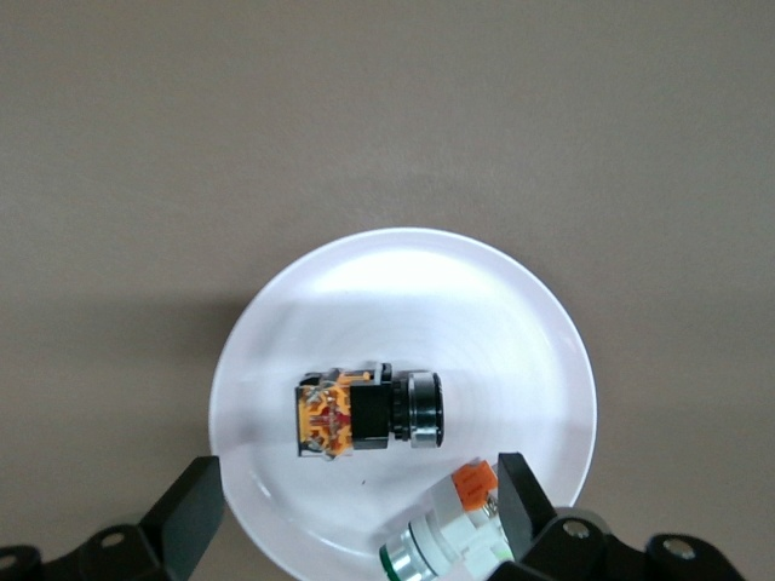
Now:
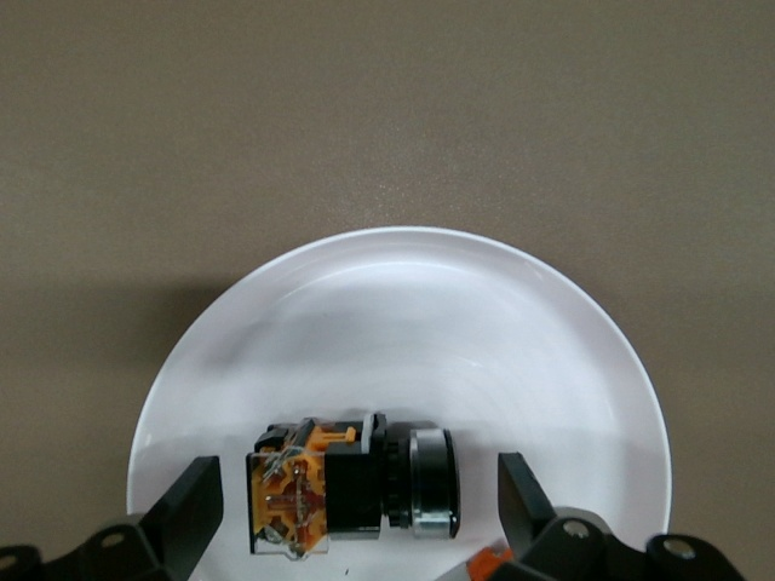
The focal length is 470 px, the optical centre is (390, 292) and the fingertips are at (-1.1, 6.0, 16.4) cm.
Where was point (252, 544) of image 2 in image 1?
[299, 449]
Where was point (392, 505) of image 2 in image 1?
[397, 422]
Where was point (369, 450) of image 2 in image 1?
[381, 383]
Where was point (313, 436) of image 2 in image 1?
[339, 378]
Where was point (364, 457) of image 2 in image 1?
[377, 388]
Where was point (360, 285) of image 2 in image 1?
[369, 271]
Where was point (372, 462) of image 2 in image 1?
[382, 393]
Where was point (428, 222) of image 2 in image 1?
[420, 224]
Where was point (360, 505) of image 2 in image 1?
[374, 422]
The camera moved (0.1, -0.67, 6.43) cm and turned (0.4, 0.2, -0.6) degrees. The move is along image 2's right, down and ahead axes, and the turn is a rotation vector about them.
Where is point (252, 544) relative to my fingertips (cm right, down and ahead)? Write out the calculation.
Match in image 1: (299, 449)
Lens distortion: small
Without the rotation = (299, 449) rotated by (-0.4, -0.2, 0.6) degrees = (295, 452)
Parallax in y = 452 - 544 = -92 px
Pixels from centre = 452 - 292 = 160 px
Depth = (focal length · move down - pixels from centre · move ahead) / parallax = (470 · (-0.67) - 160 · 6.43) / (-92) = (-314.9 - 1028.8) / (-92) = -1343.7 / (-92) = 14.6 cm
Right of the camera = (x - centre x) · depth / focal length = (252 - 390) · 14.6 / 470 = -4.3 cm
Down from the camera = (y - centre y) · depth / focal length = (544 - 292) · 14.6 / 470 = 7.8 cm
Offset = (right, down, depth) - fingertips = (-4.3, 7.8, 14.6) - (-1.1, 6.0, 16.4) = (-3.2, 1.8, -1.8) cm
Between the fingers? maybe
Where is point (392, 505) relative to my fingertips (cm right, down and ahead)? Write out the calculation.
Match in image 1: (397, 422)
Lens distortion: small
Without the rotation = (397, 422) rotated by (-0.4, -0.2, 0.6) degrees = (394, 426)
Parallax in y = 426 - 505 = -79 px
Pixels from centre = 426 - 292 = 134 px
Depth = (focal length · move down - pixels from centre · move ahead) / parallax = (470 · (-0.67) - 134 · 6.43) / (-79) = (-314.9 - 861.62) / (-79) = -1176.52 / (-79) = 14.9 cm
Right of the camera = (x - centre x) · depth / focal length = (392 - 390) · 14.9 / 470 = 0.1 cm
Down from the camera = (y - centre y) · depth / focal length = (505 - 292) · 14.9 / 470 = 6.8 cm
Offset = (right, down, depth) - fingertips = (0.1, 6.8, 14.9) - (-1.1, 6.0, 16.4) = (1.2, 0.8, -1.5) cm
Between the fingers? yes
